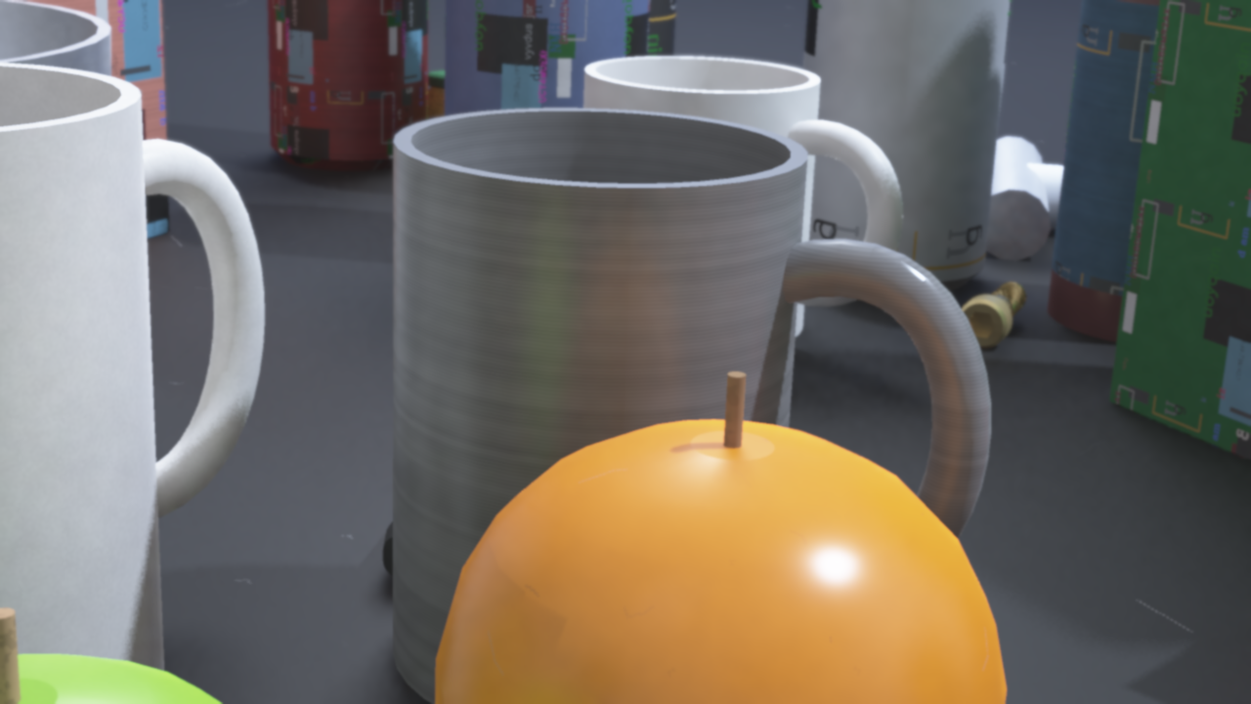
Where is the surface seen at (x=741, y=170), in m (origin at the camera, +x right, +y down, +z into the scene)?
(0.022, -0.034, 0.342)

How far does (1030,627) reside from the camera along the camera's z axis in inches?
14.36

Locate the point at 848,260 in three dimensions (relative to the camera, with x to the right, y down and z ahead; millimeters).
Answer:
(38, -15, 304)

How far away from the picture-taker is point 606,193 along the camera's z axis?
0.28 metres

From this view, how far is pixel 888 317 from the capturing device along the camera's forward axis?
580mm

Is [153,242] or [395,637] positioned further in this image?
[153,242]

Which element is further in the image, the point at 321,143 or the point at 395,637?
the point at 321,143

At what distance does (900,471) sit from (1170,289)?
0.10 metres

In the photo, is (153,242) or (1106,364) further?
(153,242)

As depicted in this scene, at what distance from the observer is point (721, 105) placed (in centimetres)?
51.3

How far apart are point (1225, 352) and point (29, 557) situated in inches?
12.23

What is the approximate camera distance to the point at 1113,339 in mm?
564

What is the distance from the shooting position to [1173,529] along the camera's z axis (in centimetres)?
41.8

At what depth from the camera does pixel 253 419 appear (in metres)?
0.46

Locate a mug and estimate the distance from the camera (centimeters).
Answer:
(102,360), 28.8 centimeters

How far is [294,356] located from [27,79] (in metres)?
0.20

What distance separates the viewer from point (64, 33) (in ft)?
1.62

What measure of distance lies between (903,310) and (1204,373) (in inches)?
7.90
